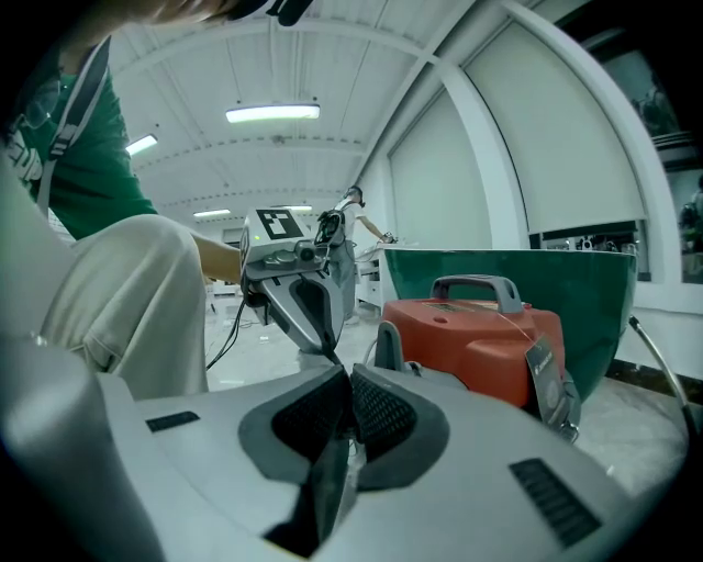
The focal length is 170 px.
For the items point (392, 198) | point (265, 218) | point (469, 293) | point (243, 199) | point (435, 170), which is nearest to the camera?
point (265, 218)

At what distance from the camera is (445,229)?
4.908ft

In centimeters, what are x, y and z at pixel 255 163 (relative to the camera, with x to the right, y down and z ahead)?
(-187.6, -237.0, 253.5)

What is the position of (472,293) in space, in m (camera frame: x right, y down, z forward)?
(0.394, 0.027, 0.478)

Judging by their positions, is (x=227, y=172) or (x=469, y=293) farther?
(x=227, y=172)

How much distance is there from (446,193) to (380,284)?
45.01 inches

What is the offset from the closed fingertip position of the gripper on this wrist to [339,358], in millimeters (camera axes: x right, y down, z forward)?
(-66, 369, 812)

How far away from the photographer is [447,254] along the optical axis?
54.3cm

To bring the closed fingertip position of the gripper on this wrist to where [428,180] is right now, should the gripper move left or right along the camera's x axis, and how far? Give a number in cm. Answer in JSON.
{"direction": "right", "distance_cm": 87.2}

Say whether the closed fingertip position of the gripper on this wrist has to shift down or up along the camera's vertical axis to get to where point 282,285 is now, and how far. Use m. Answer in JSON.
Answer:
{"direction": "up", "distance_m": 0.052}

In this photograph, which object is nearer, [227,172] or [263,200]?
[227,172]

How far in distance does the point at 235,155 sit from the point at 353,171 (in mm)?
2369

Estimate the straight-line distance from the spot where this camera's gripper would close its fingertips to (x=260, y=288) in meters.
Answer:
0.133

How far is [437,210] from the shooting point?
1.564m

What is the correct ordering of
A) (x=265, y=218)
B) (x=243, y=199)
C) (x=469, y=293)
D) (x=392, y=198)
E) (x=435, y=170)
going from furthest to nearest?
1. (x=243, y=199)
2. (x=392, y=198)
3. (x=435, y=170)
4. (x=469, y=293)
5. (x=265, y=218)

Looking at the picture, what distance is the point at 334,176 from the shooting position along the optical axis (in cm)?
339.0

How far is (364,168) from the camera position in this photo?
2955mm

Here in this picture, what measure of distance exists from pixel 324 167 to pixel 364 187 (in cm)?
95.0

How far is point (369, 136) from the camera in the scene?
2222 mm

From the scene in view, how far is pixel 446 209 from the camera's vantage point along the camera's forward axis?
1445 millimetres

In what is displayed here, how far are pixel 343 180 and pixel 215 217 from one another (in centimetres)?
423.5

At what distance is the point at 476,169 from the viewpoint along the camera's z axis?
41.03 inches

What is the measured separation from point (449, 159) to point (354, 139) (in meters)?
1.835

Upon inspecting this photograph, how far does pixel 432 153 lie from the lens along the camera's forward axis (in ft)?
4.850

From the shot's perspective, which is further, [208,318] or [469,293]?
[208,318]

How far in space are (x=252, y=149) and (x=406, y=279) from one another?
3060 mm

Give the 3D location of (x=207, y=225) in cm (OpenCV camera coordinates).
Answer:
(-486.1, -200.5, 437.0)
